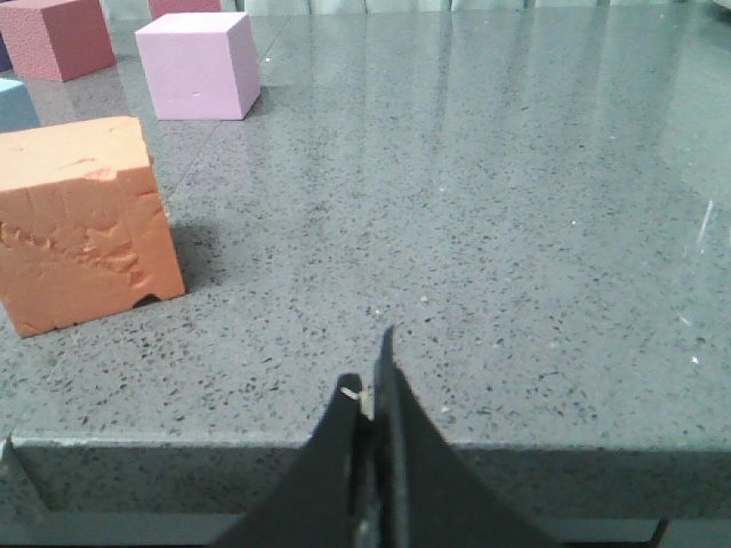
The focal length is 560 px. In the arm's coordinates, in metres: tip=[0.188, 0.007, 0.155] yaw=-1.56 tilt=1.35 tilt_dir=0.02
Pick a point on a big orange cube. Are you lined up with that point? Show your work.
Big orange cube: pixel (87, 250)
Where the gripper would land, going straight down: below the image
Offset right in the image ≈ -0.105 m
Offset up in the image ≈ 0.095 m
Image right, in the arm's axes = (cos(yaw), sin(yaw)) = (cos(-1.56), sin(-1.56)) = (0.011, -1.000)
Image up, in the arm's axes = (-sin(yaw), cos(yaw)) = (1.000, 0.011)
Move = offset right × image right + offset up × image up = -0.105 × (0.011, -1.000) + 0.095 × (1.000, 0.011) = (0.094, 0.106) m
Goal = tip + move = (0.188, 0.007) + (0.094, 0.106) = (0.282, 0.113) m
Distance to move = √(0.094² + 0.106²) = 0.142 m
Lined up (within 0.02 m)? 0.142 ≥ 0.02, so no
